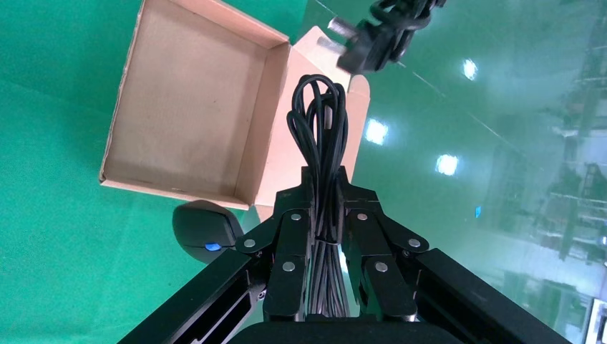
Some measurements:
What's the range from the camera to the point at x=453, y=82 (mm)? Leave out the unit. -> 767
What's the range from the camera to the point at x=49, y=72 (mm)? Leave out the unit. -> 329
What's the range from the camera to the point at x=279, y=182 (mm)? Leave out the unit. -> 487
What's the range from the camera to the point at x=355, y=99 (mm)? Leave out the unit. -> 564
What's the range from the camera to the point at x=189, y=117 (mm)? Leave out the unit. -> 412
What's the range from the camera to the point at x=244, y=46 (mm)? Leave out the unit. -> 441
